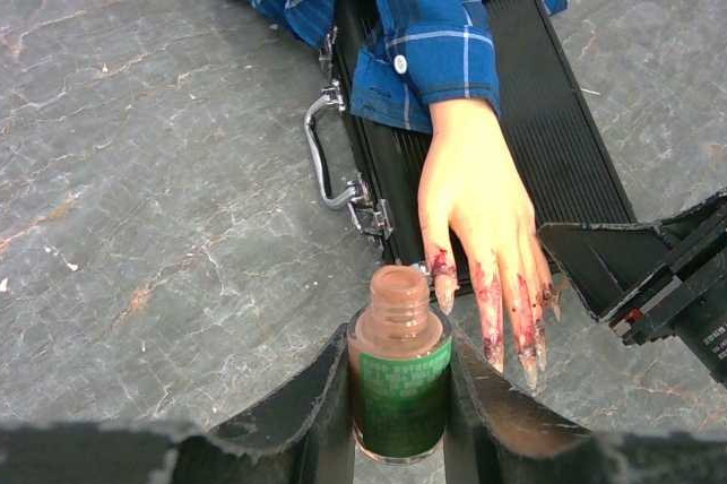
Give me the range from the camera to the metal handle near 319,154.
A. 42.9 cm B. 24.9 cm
A
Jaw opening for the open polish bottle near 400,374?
2.3 cm
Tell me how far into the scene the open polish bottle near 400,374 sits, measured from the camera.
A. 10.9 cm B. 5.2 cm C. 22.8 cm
A
